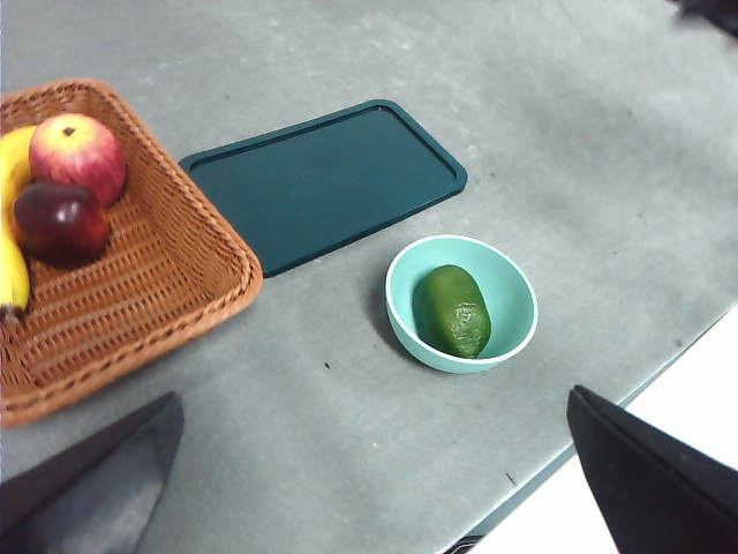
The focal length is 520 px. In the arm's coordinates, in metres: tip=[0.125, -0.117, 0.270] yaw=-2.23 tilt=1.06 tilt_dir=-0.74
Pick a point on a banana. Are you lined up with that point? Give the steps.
Banana: pixel (14, 143)
Going straight down, the gripper lands: below the image
Offset right in the image ≈ -0.276 m
Offset up in the image ≈ 0.305 m
Image right, in the arm's axes = (cos(yaw), sin(yaw)) = (cos(-2.23), sin(-2.23)) = (-0.612, -0.790)
Image up, in the arm's axes = (-sin(yaw), cos(yaw)) = (0.790, -0.612)
Move = offset right × image right + offset up × image up = -0.276 × (-0.612, -0.790) + 0.305 × (0.790, -0.612) = (0.410, 0.031) m
Target = tip + move = (0.125, -0.117) + (0.410, 0.031) = (0.535, -0.086) m
Length of the move = √(0.410² + 0.031²) = 0.411 m
Lined up (within 0.02 m)? 0.411 ≥ 0.02, so no
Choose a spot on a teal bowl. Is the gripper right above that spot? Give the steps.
Teal bowl: pixel (505, 287)
Going straight down, the gripper lands: below the image
Offset right in the image ≈ 0.136 m
Offset up in the image ≈ 0.221 m
Image right, in the arm's axes = (cos(yaw), sin(yaw)) = (cos(-2.23), sin(-2.23)) = (-0.612, -0.790)
Image up, in the arm's axes = (-sin(yaw), cos(yaw)) = (0.790, -0.612)
Move = offset right × image right + offset up × image up = 0.136 × (-0.612, -0.790) + 0.221 × (0.790, -0.612) = (0.091, -0.243) m
Target = tip + move = (0.125, -0.117) + (0.091, -0.243) = (0.216, -0.360) m
Length of the move = √(0.091² + (-0.243)²) = 0.259 m
Lined up (within 0.02 m)? 0.259 ≥ 0.02, so no
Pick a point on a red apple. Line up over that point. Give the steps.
Red apple: pixel (73, 150)
Going straight down, the gripper lands: below the image
Offset right in the image ≈ -0.215 m
Offset up in the image ≈ 0.279 m
Image right, in the arm's axes = (cos(yaw), sin(yaw)) = (cos(-2.23), sin(-2.23)) = (-0.612, -0.790)
Image up, in the arm's axes = (-sin(yaw), cos(yaw)) = (0.790, -0.612)
Move = offset right × image right + offset up × image up = -0.215 × (-0.612, -0.790) + 0.279 × (0.790, -0.612) = (0.352, -0.001) m
Target = tip + move = (0.125, -0.117) + (0.352, -0.001) = (0.477, -0.118) m
Length of the move = √(0.352² + (-0.001)²) = 0.352 m
Lined up already (within 0.02 m)? 0.352 ≥ 0.02, so no
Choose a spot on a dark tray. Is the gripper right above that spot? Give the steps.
Dark tray: pixel (303, 189)
Going straight down, the gripper lands: below the image
Offset right in the image ≈ -0.043 m
Offset up in the image ≈ 0.346 m
Image right, in the arm's axes = (cos(yaw), sin(yaw)) = (cos(-2.23), sin(-2.23)) = (-0.612, -0.790)
Image up, in the arm's axes = (-sin(yaw), cos(yaw)) = (0.790, -0.612)
Move = offset right × image right + offset up × image up = -0.043 × (-0.612, -0.790) + 0.346 × (0.790, -0.612) = (0.300, -0.178) m
Target = tip + move = (0.125, -0.117) + (0.300, -0.178) = (0.425, -0.295) m
Length of the move = √(0.300² + (-0.178)²) = 0.349 m
Lined up (within 0.02 m)? 0.349 ≥ 0.02, so no
